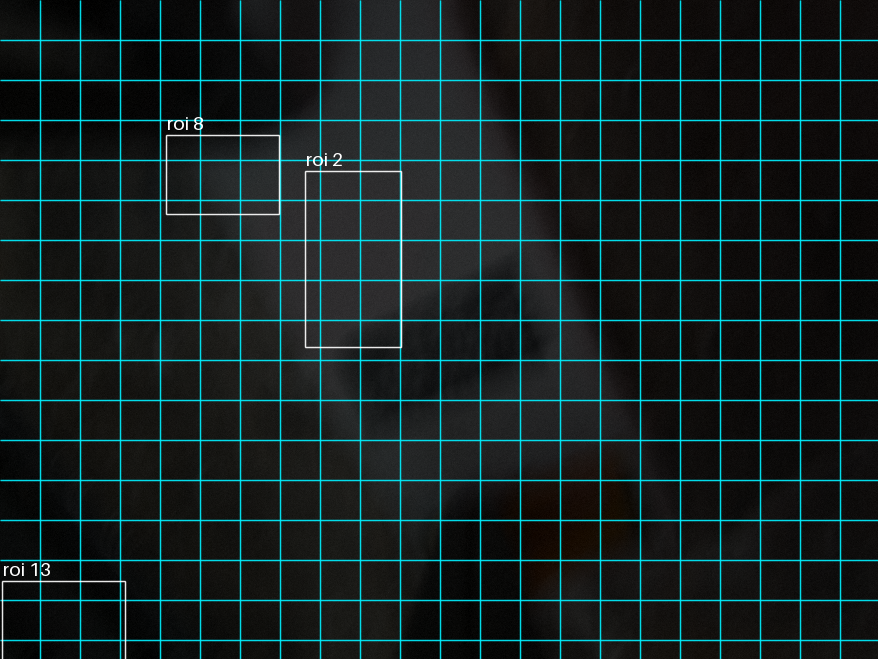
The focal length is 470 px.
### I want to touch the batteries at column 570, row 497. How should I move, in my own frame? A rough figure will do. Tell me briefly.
Looks like 2cm to the right, 1cm up and 0cm back.

